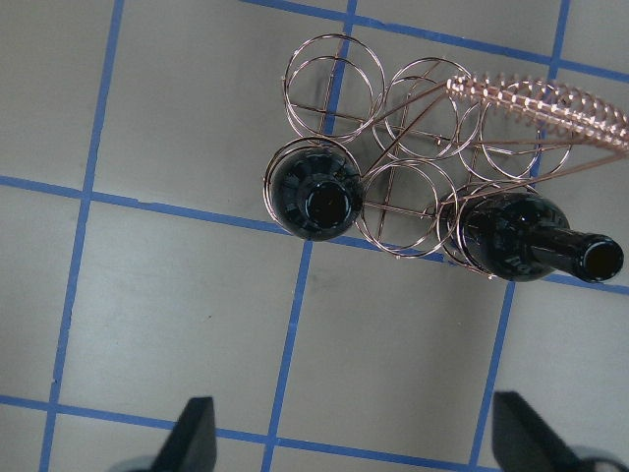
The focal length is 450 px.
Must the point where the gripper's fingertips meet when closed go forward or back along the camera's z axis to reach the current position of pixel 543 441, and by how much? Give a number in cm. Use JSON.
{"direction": "back", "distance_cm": 4.6}

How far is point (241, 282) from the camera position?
500 millimetres

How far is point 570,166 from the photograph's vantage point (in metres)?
0.51

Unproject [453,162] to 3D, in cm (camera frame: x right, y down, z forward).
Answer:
(14.8, -7.8, 50.3)

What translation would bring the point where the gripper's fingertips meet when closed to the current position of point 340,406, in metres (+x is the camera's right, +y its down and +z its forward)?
(0.012, 0.137, 0.355)

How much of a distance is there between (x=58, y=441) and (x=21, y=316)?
145 mm

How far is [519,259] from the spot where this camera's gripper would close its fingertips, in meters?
0.22

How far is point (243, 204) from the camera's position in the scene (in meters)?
0.49

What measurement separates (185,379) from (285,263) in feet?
0.56

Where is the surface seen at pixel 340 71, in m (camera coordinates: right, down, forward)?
(0.022, -0.175, 0.492)

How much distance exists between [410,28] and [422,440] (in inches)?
18.22

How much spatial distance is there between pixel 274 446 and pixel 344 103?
1.283 feet

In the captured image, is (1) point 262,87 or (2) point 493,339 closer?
(1) point 262,87

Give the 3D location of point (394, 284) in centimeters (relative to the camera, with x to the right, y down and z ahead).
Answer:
(8.3, 5.8, 50.9)

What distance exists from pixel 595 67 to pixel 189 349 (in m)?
0.55

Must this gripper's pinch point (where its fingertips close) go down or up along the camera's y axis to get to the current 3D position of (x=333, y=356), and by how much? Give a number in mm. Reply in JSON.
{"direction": "down", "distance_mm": 79}

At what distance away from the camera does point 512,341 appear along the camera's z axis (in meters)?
0.52

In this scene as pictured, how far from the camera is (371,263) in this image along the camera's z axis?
0.51 metres

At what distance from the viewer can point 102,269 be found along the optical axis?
0.49 meters

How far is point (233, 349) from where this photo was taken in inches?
19.84

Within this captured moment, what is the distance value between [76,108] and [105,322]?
230 millimetres

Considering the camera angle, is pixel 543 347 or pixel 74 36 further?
pixel 543 347

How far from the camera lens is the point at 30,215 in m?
0.48

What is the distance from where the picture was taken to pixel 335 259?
0.50 meters
